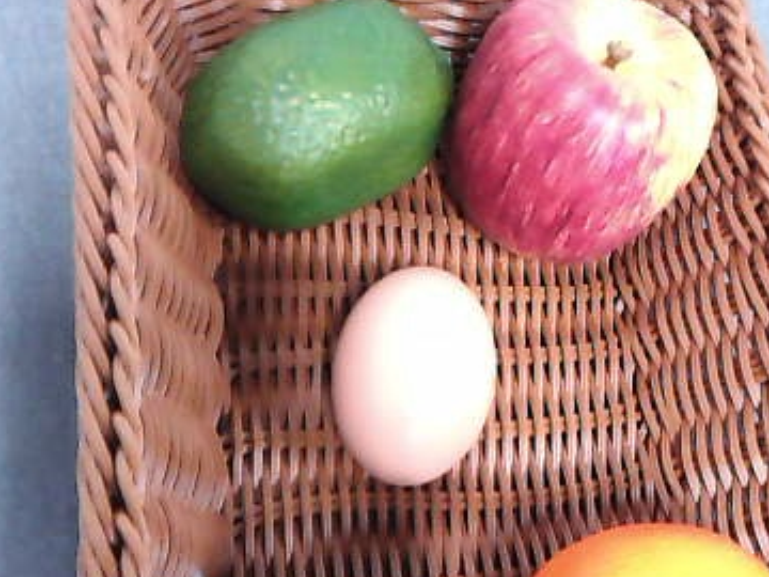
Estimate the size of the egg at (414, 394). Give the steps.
Actual size ≈ 5.7 cm
Endpoints: (414, 268), (414, 484)
Apparent size = 484 - 268 = 216 px
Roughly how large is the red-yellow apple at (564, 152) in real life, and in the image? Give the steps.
Actual size ≈ 7.5 cm
Endpoints: (517, 248), (640, 1)
Apparent size = sqrt((640 - 517)^2 + (248 - 1)^2) = 276 px
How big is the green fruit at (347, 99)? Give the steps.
Actual size ≈ 7.8 cm
Endpoints: (186, 169), (445, 57)
Apparent size = sqrt((445 - 186)^2 + (169 - 57)^2) = 282 px
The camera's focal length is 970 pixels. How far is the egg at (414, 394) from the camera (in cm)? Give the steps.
Distance from the camera = focal length * actual size / apparent size = 970 * 5.7 / 216 = 25.6 cm
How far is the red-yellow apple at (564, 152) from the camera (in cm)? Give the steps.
Distance from the camera = focal length * actual size / apparent size = 970 * 7.5 / 276 = 26.4 cm
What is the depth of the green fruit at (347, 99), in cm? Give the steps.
Distance from the camera = focal length * actual size / apparent size = 970 * 7.8 / 282 = 26.8 cm
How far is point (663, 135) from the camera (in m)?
0.25
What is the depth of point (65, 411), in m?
0.27
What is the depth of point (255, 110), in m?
0.24
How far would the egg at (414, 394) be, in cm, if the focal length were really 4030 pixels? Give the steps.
Distance from the camera = focal length * actual size / apparent size = 4030 * 5.7 / 216 = 106.3 cm
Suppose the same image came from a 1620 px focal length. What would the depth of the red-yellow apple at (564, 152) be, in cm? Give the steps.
Distance from the camera = focal length * actual size / apparent size = 1620 * 7.5 / 276 = 44.0 cm
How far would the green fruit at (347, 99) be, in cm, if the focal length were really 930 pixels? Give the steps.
Distance from the camera = focal length * actual size / apparent size = 930 * 7.8 / 282 = 25.7 cm
